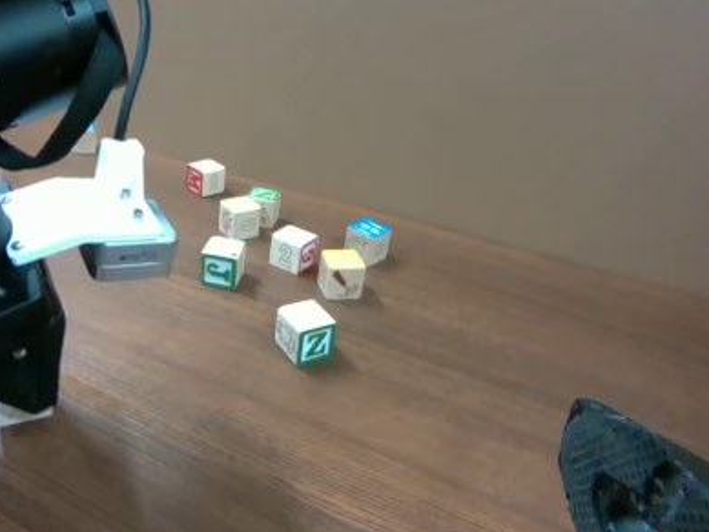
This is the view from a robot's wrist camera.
- From the tips of the fingers, how far is it to the pale wooden cube at (305, 328), in inches? No need to be exact. Digits only.
= 12
